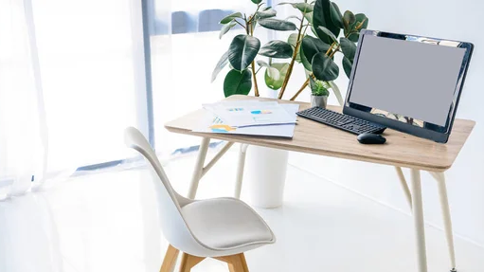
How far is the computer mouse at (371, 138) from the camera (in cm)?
194.6
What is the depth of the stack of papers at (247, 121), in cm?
216.0
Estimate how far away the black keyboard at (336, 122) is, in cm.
216.0
